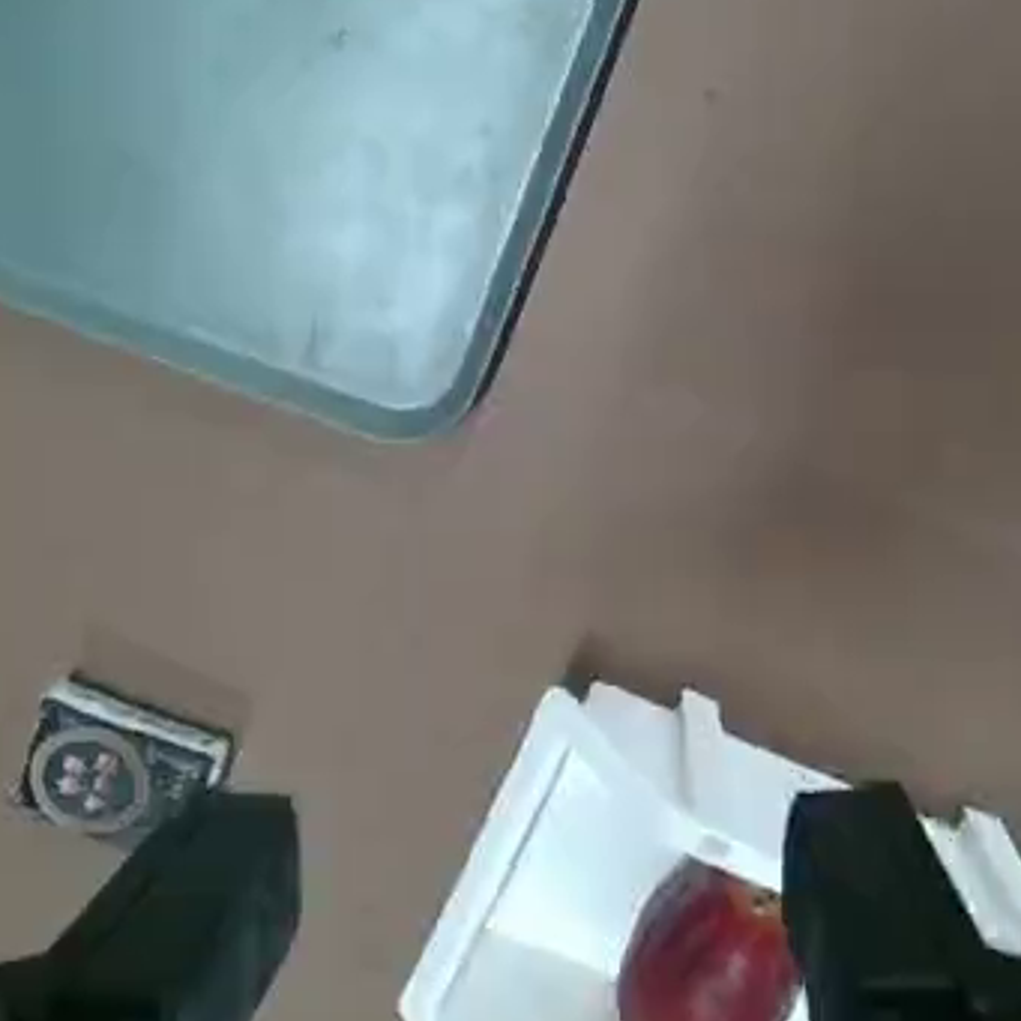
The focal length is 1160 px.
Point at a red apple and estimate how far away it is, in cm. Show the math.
Pixel: (711, 980)
Edge pixels: (630, 942), (785, 1014)
Apparent size = √((785 − 630)² + (1014 − 942)²) = 171 px
Physical size ≈ 6.7 cm
Depth = focal length × physical size / apparent size = 1160 × 6.7 / 171 = 45.5 cm
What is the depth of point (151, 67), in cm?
42.8
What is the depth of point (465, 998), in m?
0.461
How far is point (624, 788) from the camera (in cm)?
39.1
